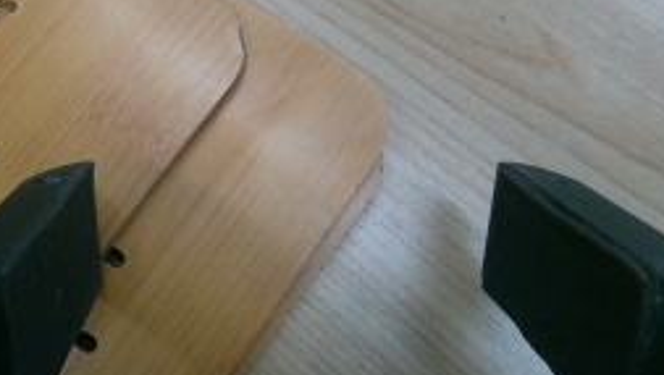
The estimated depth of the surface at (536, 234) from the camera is 8.5 centimetres.
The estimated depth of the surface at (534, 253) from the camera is 8.6 centimetres.
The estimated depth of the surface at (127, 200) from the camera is 10.5 centimetres.
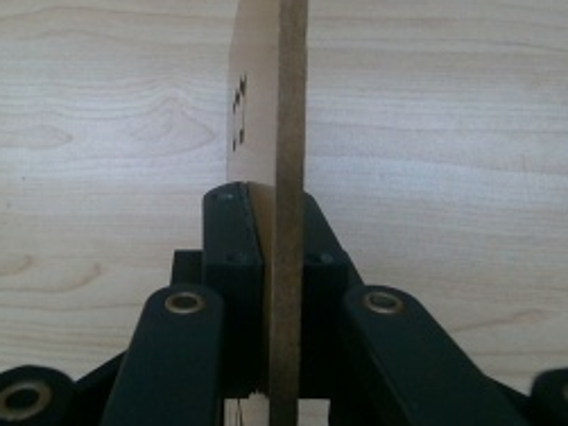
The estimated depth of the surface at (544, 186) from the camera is 20.7 centimetres.
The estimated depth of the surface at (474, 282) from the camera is 20.5 centimetres.
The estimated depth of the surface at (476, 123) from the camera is 20.9 centimetres.
